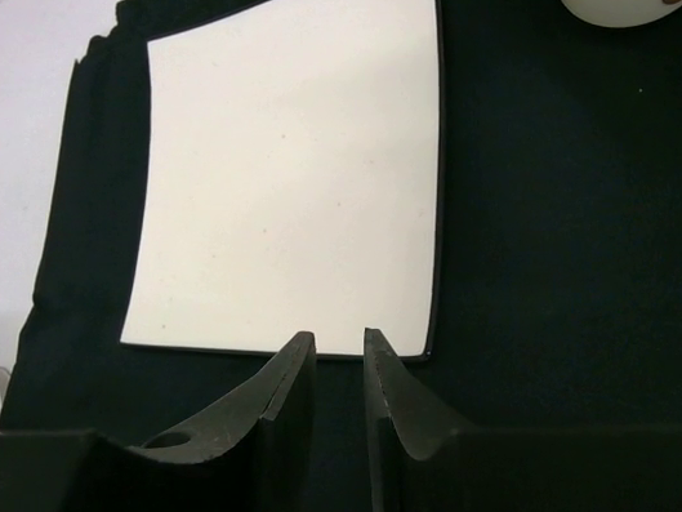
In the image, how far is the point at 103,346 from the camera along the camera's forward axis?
1.159 ft

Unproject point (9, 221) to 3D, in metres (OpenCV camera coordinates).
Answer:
(-0.290, -0.030, 0.453)

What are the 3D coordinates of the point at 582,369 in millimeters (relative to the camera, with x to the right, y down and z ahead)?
(100, 47, 206)

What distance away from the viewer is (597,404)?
0.200 m

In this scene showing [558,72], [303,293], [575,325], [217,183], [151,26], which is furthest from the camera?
[151,26]

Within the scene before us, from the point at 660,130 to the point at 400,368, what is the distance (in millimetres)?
176

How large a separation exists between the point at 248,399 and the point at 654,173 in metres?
0.196

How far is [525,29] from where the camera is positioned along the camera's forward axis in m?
0.245

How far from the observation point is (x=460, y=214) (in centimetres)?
24.3

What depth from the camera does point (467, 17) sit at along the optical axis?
0.259m

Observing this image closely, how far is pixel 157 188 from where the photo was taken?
0.342m

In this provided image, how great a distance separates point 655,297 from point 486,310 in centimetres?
6.8

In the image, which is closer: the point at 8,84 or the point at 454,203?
the point at 454,203

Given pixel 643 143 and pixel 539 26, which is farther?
pixel 539 26

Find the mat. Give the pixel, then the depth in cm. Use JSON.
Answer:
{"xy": [587, 221], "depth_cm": 21.6}

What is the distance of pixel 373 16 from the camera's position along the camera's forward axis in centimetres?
26.8

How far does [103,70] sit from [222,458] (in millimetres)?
428

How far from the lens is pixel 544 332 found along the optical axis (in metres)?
0.215
